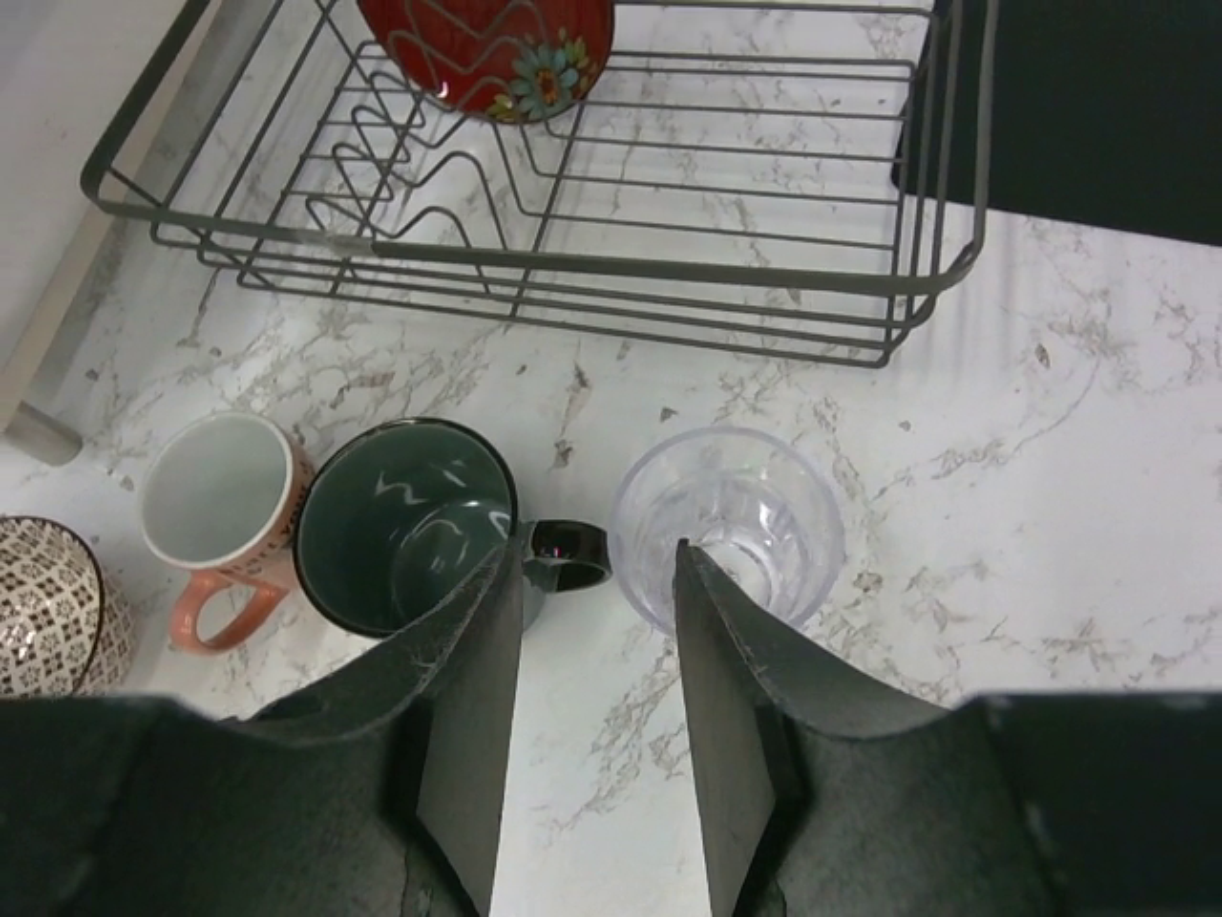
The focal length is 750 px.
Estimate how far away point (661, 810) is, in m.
0.32
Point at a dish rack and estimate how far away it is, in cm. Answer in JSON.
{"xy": [711, 201], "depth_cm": 43.9}
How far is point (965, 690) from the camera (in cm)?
31.8
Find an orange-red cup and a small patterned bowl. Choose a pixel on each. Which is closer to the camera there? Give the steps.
Orange-red cup: pixel (226, 486), depth ≈ 32.9 cm
Small patterned bowl: pixel (65, 619), depth ≈ 37.1 cm
Depths: 32.9 < 37.1
Answer: orange-red cup
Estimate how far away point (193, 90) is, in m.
0.53
